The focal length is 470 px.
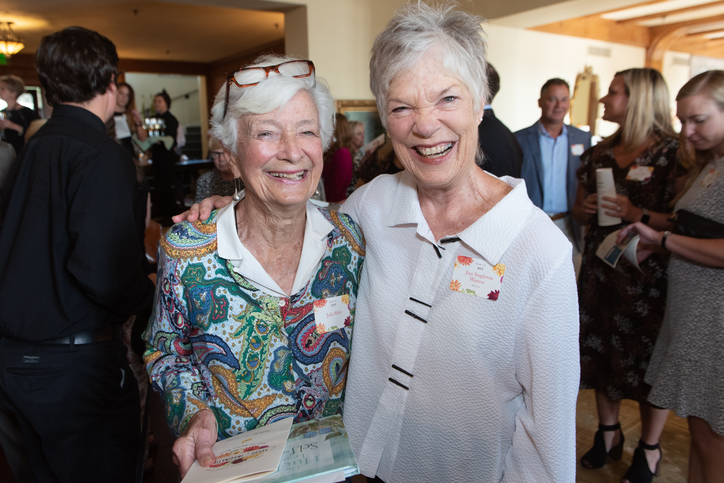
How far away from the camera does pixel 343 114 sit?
5805 millimetres

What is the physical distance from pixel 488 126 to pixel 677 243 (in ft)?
3.88

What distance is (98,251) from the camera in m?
1.66

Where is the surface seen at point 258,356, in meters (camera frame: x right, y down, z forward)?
(-0.29, 0.32, 1.34)

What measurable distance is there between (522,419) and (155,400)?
10.1 ft

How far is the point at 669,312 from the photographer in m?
2.22

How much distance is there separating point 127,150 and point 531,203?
158 cm

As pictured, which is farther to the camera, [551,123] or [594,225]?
[551,123]

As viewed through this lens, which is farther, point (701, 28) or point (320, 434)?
point (701, 28)

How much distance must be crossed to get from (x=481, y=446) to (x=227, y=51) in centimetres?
1321

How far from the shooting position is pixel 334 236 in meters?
1.50

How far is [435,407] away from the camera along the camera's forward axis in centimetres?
132

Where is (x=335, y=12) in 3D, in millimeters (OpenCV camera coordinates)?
(-313, -2740, 5672)

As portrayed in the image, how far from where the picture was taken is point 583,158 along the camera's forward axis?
323 cm

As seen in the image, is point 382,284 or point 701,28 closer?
point 382,284

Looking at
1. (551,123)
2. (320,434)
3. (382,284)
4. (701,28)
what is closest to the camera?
(320,434)

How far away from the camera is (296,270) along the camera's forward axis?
1.45m

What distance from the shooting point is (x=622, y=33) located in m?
8.59

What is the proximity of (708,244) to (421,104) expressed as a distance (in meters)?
1.48

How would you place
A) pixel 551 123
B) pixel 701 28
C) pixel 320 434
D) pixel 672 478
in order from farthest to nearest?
pixel 701 28
pixel 551 123
pixel 672 478
pixel 320 434

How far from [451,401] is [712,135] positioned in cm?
187

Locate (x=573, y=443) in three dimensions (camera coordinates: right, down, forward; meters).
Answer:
(0.53, 0.51, 1.19)

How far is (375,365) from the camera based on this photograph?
1441 millimetres
